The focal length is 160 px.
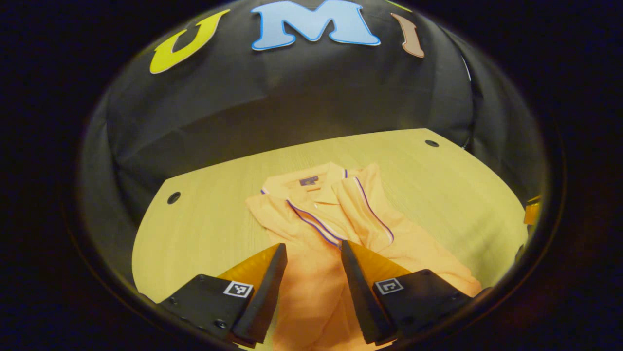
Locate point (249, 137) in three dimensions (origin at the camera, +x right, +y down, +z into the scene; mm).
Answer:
(-196, -149, 450)

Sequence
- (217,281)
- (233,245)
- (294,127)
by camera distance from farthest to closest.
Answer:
(294,127) > (233,245) > (217,281)

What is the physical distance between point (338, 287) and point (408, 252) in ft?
0.348

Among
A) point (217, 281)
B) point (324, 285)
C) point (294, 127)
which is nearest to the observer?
point (217, 281)

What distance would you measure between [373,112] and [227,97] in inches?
19.13

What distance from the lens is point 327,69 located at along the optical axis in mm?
361

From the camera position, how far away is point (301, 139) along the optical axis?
50.1 centimetres

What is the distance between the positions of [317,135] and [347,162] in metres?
0.180

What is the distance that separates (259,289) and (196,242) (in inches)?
9.94

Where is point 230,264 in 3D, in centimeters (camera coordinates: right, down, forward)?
(-12.3, 14.9, 18.0)

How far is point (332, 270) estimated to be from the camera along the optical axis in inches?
6.60

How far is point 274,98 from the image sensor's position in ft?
1.284

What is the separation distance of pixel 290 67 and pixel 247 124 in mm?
237

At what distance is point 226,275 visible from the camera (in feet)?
0.243

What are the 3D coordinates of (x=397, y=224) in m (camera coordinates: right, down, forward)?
(0.128, 0.076, 0.198)

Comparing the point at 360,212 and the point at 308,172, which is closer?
the point at 360,212

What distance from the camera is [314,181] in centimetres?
32.5

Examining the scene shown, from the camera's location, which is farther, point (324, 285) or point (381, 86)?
point (381, 86)

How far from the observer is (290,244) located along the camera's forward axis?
21.0cm

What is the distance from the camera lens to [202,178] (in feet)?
1.359

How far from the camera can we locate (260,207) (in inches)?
10.19

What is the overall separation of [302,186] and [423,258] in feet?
0.854

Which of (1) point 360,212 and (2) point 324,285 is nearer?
(2) point 324,285
